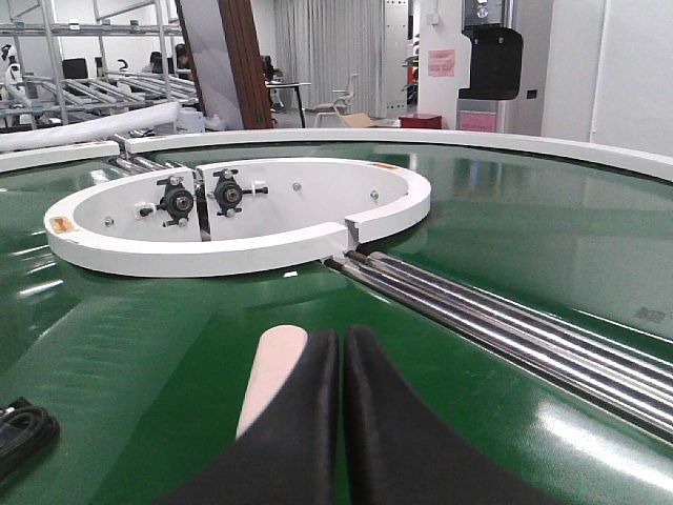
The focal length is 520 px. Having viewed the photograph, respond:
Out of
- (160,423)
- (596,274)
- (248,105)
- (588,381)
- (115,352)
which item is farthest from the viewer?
(248,105)

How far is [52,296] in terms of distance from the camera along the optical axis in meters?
0.607

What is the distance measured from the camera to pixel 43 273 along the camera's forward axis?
0.677 m

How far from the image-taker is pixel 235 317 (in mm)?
545

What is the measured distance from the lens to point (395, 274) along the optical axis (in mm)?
643

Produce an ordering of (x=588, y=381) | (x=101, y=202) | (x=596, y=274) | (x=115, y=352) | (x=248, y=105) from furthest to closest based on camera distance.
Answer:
(x=248, y=105) > (x=101, y=202) > (x=596, y=274) > (x=115, y=352) > (x=588, y=381)

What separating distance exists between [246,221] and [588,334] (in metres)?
0.822

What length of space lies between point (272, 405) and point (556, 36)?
3.747 metres

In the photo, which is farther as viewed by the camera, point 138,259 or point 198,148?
point 198,148

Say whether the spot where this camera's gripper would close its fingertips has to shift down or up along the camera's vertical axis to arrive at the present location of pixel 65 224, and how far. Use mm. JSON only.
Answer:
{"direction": "up", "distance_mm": 44}

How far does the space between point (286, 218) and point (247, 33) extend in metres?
1.107

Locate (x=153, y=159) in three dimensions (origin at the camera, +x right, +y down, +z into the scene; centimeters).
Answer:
(-52.0, -21.2, 146.2)

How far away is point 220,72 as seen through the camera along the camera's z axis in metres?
2.121

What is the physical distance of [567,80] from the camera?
130.95 inches

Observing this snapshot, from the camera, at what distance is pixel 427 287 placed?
0.604m

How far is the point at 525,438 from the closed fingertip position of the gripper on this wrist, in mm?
298

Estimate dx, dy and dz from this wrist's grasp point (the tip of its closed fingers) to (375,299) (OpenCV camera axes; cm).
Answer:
(4.2, 4.2, 45.8)

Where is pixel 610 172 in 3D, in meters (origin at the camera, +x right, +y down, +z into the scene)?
(0.590, -0.136, 1.140)

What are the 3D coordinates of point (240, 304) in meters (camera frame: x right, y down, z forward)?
(-0.108, 0.077, 0.573)

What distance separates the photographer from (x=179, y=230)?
1089mm

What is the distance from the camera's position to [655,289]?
1.902 feet

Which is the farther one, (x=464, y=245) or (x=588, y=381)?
(x=464, y=245)

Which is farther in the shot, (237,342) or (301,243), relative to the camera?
(301,243)

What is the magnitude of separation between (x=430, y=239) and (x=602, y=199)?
1.242 ft

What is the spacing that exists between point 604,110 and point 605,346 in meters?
3.166

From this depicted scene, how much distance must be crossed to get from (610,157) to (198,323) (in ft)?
3.389

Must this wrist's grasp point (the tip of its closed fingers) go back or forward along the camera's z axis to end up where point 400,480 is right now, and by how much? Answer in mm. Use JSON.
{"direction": "back", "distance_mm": 58}
